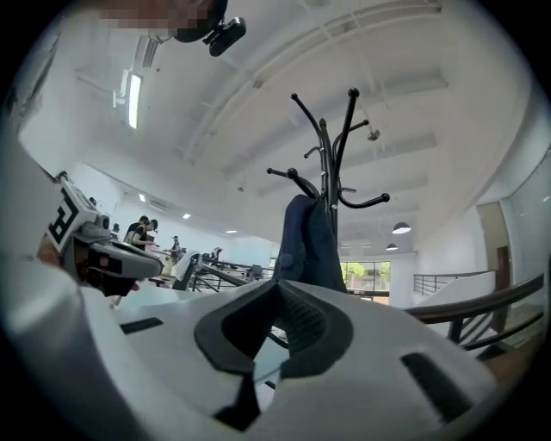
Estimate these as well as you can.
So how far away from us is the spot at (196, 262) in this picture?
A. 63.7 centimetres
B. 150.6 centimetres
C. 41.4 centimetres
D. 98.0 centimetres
B.
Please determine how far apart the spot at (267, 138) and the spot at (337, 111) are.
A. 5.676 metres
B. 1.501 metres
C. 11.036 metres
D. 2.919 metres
B.
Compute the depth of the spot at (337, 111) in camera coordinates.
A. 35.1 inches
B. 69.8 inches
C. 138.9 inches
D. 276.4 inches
B.
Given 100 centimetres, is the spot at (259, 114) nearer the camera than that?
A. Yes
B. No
B.
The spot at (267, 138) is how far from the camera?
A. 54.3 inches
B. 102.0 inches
B.
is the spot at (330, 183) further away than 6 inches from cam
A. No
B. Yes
B.
